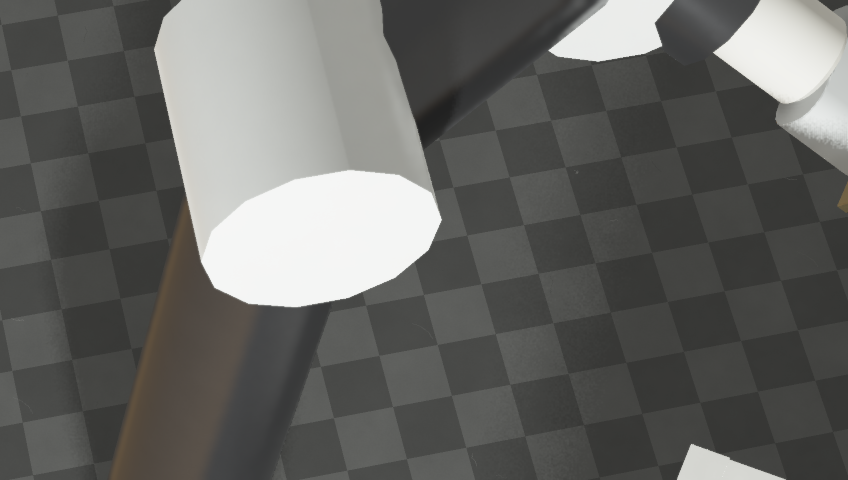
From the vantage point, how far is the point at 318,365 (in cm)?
179.4

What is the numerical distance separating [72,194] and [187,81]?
628mm

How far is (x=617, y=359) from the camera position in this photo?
180.3cm

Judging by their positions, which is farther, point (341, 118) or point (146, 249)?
point (146, 249)

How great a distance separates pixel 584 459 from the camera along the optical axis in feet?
5.806

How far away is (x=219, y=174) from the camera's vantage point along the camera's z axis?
120.3 cm

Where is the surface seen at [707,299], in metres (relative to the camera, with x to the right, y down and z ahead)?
(0.155, 0.033, 1.826)

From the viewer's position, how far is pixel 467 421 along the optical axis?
177.9cm

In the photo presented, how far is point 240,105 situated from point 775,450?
0.644 metres

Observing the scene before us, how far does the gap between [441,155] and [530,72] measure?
7.7 centimetres

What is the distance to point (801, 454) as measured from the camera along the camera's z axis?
5.827 ft

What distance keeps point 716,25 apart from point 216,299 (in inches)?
9.64

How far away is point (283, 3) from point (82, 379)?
59.8cm

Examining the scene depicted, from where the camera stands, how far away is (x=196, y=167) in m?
1.215

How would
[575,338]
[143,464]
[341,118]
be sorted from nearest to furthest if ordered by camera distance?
1. [341,118]
2. [143,464]
3. [575,338]

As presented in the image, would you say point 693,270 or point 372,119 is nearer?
point 372,119

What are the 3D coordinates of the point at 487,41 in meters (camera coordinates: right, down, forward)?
(0.024, -0.076, 1.276)

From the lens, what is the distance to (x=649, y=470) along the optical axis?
5.799ft

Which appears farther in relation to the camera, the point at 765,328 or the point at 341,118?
the point at 765,328

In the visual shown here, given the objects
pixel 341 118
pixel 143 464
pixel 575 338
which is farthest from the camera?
pixel 575 338

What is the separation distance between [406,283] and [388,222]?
0.604m

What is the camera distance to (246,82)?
1.210m

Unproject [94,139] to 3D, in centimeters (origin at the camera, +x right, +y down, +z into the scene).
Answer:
(-18.4, -5.6, 186.7)
